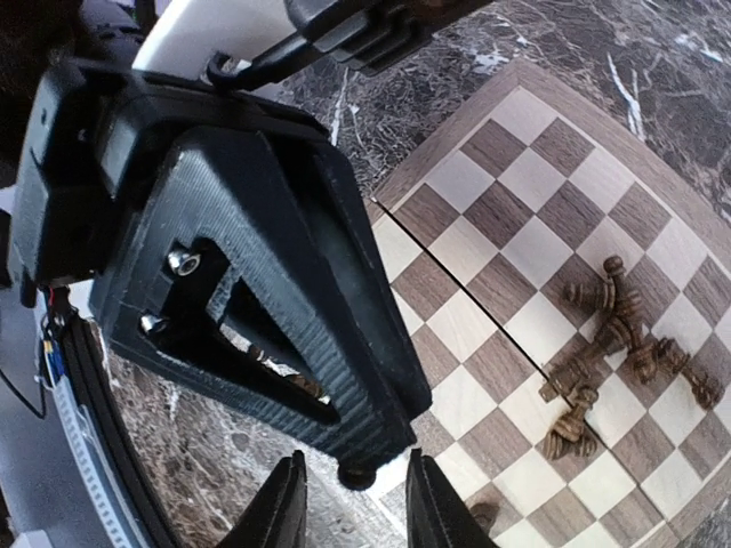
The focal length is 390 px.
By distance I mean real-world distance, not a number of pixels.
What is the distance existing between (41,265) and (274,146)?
64 millimetres

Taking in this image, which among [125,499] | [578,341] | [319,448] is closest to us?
[319,448]

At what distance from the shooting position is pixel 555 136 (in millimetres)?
203

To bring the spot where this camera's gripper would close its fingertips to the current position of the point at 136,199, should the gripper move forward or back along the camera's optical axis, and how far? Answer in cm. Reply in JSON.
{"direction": "back", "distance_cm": 2.4}

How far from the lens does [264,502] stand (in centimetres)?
7.0

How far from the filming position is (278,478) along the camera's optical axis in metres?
0.079

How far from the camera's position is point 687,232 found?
16.5cm

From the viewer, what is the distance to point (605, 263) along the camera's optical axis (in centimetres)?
17.3

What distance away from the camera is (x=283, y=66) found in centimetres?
8.8

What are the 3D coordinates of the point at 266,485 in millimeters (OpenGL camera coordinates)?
(-20, -47, -77)

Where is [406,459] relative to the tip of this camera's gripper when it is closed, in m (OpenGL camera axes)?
(0.029, -0.052, -0.110)

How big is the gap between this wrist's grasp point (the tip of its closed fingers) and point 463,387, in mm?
121

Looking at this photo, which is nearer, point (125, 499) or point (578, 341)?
point (578, 341)

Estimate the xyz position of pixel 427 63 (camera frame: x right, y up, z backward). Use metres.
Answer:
(0.057, 0.165, -0.272)

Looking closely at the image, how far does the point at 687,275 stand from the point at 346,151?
0.243 metres

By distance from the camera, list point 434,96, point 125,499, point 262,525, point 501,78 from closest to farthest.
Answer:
point 262,525
point 501,78
point 434,96
point 125,499

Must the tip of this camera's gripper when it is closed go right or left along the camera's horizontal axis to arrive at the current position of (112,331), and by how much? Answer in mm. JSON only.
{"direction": "left", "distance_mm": 64}

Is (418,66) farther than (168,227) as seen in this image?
Yes

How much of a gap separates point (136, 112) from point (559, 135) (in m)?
0.223

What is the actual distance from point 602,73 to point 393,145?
16.9 cm

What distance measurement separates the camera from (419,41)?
0.273ft

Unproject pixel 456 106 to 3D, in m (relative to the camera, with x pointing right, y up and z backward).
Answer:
(0.073, 0.121, -0.257)

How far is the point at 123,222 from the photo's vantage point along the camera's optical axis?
0.078 m

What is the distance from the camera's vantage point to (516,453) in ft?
0.595

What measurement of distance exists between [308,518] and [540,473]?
0.163 m

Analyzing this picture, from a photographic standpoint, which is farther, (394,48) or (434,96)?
(434,96)

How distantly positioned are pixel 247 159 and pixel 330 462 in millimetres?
201
